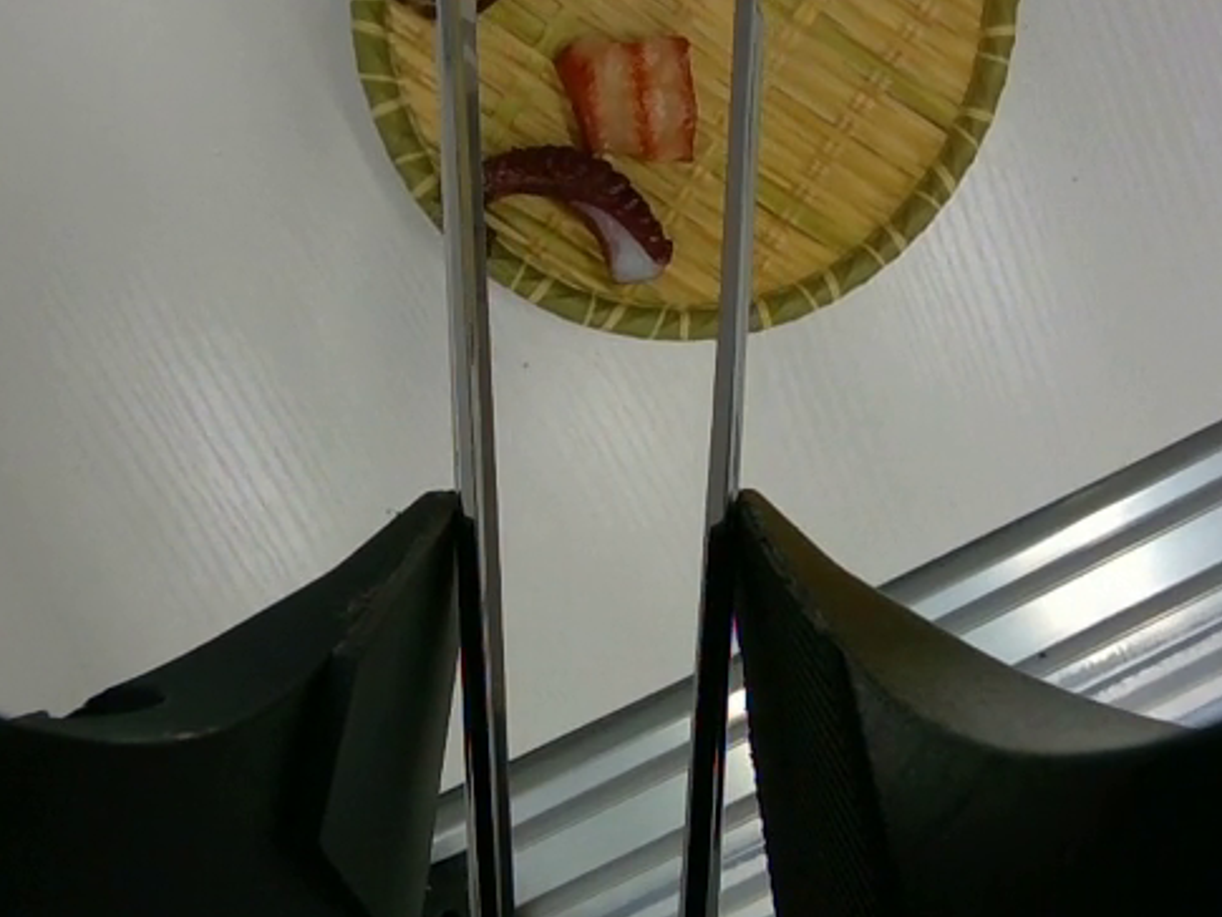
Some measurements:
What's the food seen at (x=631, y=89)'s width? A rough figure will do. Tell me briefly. Roughly 3 centimeters.
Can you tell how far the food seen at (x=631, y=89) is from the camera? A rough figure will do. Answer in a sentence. It's roughly 26 centimeters from the lens.
